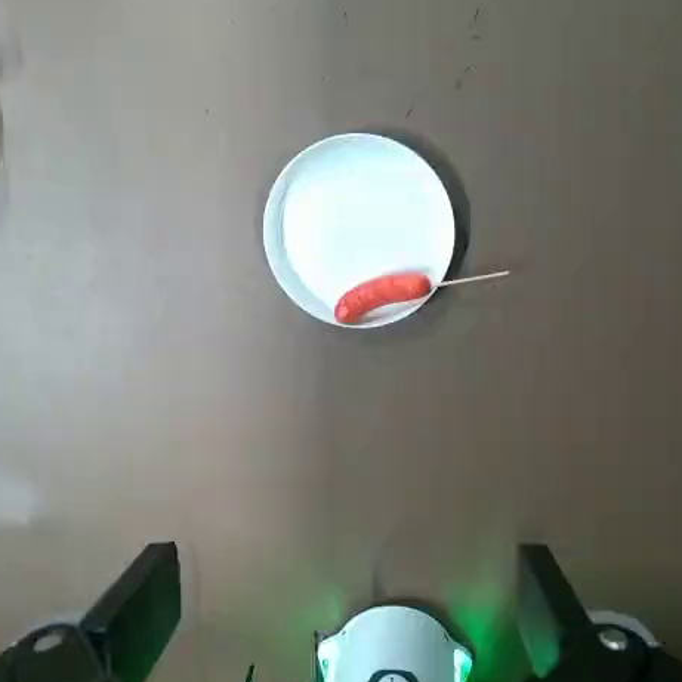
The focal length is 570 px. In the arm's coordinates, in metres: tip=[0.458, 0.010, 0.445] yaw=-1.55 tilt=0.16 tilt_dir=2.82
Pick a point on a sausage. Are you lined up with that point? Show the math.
Sausage: pixel (382, 296)
Spot straight below the gripper: (398, 293)
Error right in the image ≈ -0.015 m
Error up in the image ≈ -0.003 m
Image right, in the arm's axes = (cos(yaw), sin(yaw)) = (cos(-1.55), sin(-1.55)) = (0.021, -1.000)
Image up, in the arm's axes = (-sin(yaw), cos(yaw)) = (1.000, 0.021)
Move = error right × image right + error up × image up = -0.015 × (0.021, -1.000) + (-0.003) × (1.000, 0.021) = (-0.003, 0.015) m
Target = tip + move = (0.458, 0.010) + (-0.003, 0.015) = (0.455, 0.025) m
Distance to move = √((-0.003)² + 0.015²) = 0.015 m
Lined up (within 0.02 m)? 0.015 < 0.02, so yes
